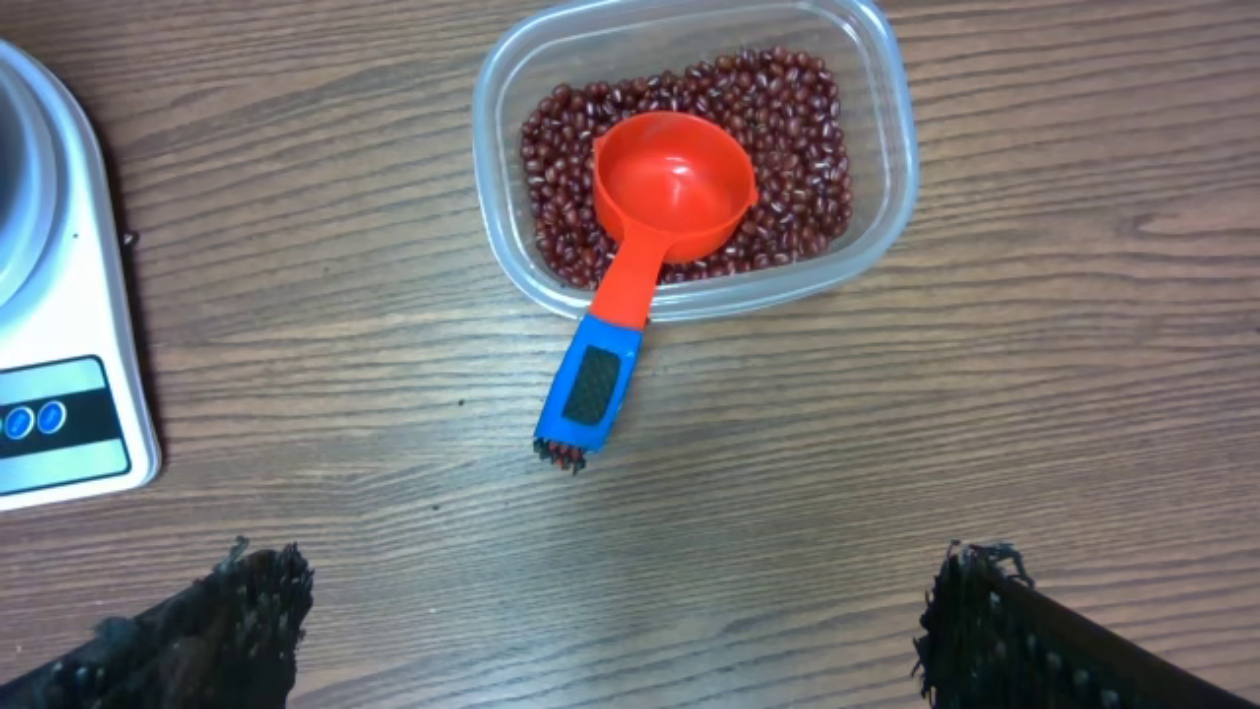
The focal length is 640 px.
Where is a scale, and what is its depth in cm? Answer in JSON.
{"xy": [81, 451], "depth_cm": 28.6}
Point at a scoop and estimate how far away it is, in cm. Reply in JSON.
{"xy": [676, 184], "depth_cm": 27.5}
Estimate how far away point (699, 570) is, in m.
0.304
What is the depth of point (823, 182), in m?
0.266
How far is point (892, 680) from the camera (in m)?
0.305
